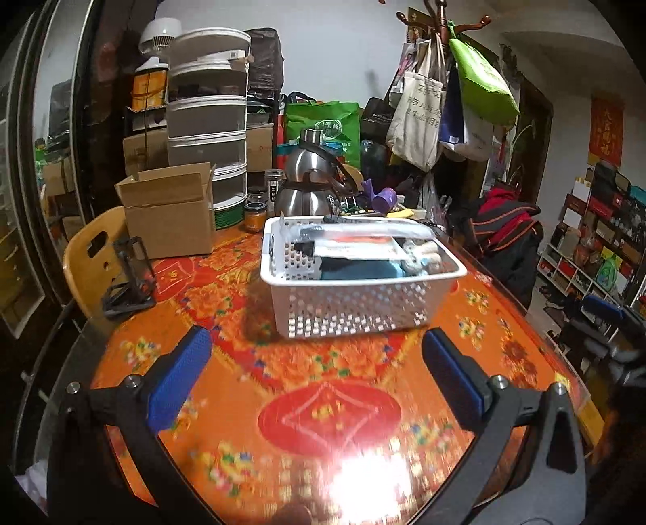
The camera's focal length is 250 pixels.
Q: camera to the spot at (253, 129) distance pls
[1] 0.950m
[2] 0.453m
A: 1
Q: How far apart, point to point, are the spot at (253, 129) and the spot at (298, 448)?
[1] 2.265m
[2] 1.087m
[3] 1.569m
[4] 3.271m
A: 2
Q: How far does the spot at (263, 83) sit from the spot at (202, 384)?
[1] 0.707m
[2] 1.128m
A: 2
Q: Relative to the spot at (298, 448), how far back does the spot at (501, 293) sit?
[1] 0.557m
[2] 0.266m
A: 2
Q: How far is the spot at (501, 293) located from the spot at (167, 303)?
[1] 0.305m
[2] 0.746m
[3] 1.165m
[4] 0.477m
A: 2
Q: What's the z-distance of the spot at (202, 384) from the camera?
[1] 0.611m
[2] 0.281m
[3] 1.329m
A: 2
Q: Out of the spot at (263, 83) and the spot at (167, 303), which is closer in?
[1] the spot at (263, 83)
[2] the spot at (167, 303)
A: 2
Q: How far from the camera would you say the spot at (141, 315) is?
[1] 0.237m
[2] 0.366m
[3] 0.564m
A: 2
